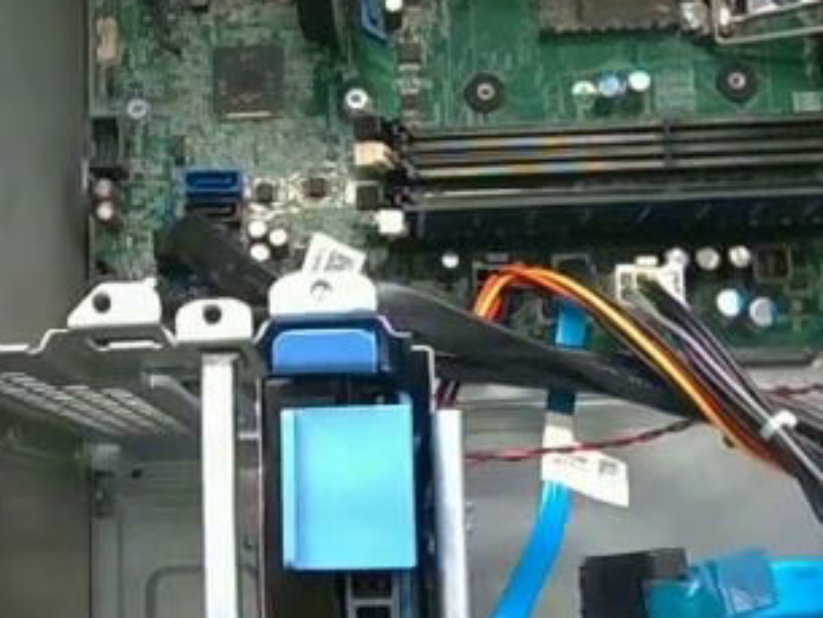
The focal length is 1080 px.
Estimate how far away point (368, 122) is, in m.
0.30
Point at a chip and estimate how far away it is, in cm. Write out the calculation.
Pixel: (244, 71)
Opposite edges: (248, 47), (248, 120)
Size in pixels = 120 - 47 = 73 px
Actual size ~ 2.3 cm
Distance = focal length * actual size / size in pixels = 1080 * 2.3 / 73 = 34.0 cm
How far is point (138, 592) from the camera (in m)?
0.33
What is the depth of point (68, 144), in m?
0.30
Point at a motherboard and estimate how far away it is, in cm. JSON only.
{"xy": [406, 44], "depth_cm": 32.1}
